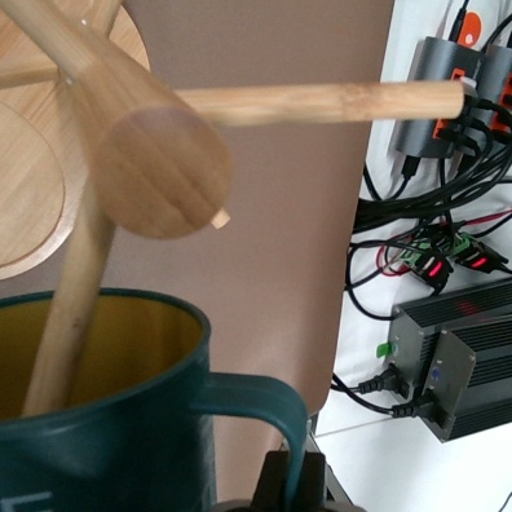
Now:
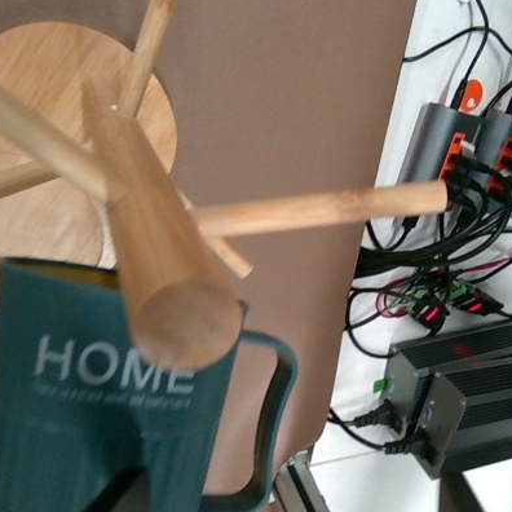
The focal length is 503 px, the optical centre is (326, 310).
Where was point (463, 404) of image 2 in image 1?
[473, 359]
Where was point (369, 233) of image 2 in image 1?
[366, 184]
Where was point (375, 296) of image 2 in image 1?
[375, 253]
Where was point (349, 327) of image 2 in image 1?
[350, 287]
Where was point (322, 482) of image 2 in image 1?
[329, 453]
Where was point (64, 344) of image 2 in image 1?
moved
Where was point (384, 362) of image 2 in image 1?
[387, 324]
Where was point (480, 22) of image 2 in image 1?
out of view
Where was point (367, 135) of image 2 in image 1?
[362, 73]
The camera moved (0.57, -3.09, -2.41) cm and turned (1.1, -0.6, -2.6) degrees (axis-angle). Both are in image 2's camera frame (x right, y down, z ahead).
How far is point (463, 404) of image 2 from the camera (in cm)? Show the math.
In image 1: (473, 359)
Lens distortion: small
With the camera's turn undone = (473, 359) rotated by (-1.1, 0.6, 2.6) degrees = (476, 376)
Disparity in y = 376 - 404 = -28 px
Pixels from centre = 376 - 310 = 66 px
Depth = (focal length · move down - pixels from centre · move ahead) / disparity = (503 · (-3.09) - 66 · (-2.41)) / (-28) = (-1554.27 - (-159.06)) / (-28) = -1395.21 / (-28) = 49.8 cm
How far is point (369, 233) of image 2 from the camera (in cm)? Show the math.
In image 1: (366, 184)
Lens distortion: small
With the camera's turn undone = (366, 184) rotated by (-1.1, 0.6, 2.6) degrees = (377, 196)
Disparity in y = 196 - 233 = -37 px
Pixels from centre = 196 - 310 = -114 px
Depth = (focal length · move down - pixels from centre · move ahead) / disparity = (503 · (-3.09) - (-114) · (-2.41)) / (-37) = (-1554.27 - 274.74) / (-37) = -1829.01 / (-37) = 49.4 cm
